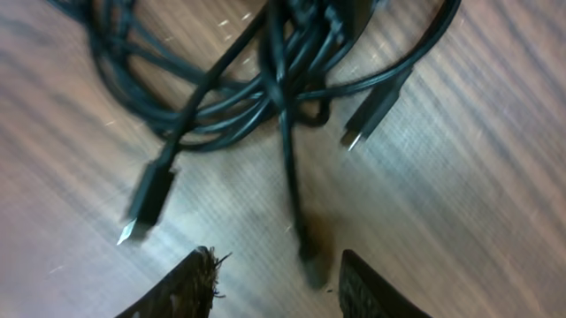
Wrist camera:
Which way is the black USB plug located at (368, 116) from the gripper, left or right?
Right, no doubt.

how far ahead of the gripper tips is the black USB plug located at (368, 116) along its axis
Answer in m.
0.046m from the fingertips.

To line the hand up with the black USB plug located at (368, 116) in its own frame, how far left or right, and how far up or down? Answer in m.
Move 0.037m to the right and 0.037m up.

